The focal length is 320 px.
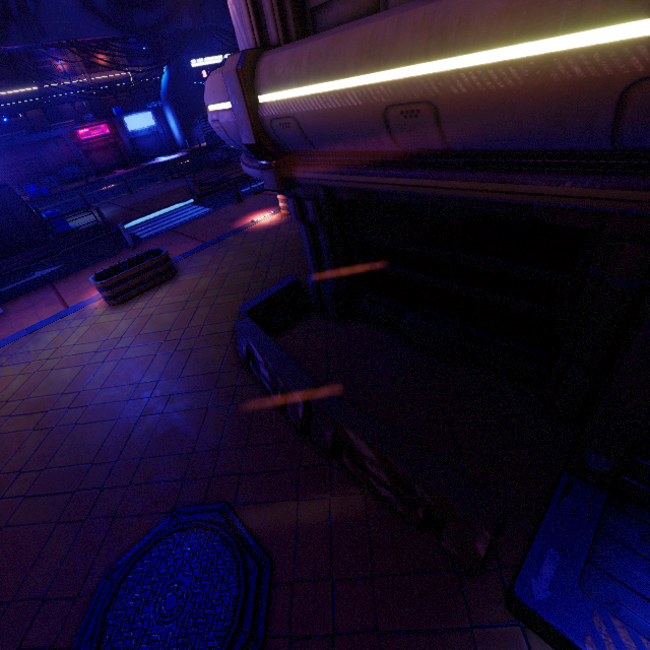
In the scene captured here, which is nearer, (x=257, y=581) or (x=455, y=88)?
(x=455, y=88)

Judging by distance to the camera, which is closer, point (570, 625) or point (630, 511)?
point (570, 625)

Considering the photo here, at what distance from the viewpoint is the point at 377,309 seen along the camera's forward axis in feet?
21.8

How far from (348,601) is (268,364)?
3.22 m

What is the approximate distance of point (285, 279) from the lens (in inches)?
288

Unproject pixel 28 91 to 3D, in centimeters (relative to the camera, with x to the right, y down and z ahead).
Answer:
(-3154, -2483, 3462)

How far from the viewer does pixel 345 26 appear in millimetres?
3318

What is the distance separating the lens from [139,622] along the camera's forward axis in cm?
350

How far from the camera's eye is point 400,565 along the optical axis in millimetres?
3568

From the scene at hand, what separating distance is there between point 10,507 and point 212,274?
698 centimetres

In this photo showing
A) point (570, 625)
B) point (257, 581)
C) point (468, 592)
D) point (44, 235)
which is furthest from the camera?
point (44, 235)

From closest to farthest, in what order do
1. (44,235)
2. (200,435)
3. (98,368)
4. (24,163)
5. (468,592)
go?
(468,592)
(200,435)
(98,368)
(44,235)
(24,163)

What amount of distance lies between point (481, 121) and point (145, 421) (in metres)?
6.55

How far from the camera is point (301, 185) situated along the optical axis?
5.41 m

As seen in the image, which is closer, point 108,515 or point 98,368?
point 108,515

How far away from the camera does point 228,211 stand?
15.5 metres

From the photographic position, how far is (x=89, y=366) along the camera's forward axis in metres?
7.57

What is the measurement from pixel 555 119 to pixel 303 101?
2.70 metres

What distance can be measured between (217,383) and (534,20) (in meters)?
6.31

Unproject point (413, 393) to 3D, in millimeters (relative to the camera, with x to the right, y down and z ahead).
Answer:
(1457, 1124, 5328)

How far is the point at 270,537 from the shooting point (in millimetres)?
4016

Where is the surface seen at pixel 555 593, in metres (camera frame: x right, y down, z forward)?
(2.02, 2.36, 2.85)

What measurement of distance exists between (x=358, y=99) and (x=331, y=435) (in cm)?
399
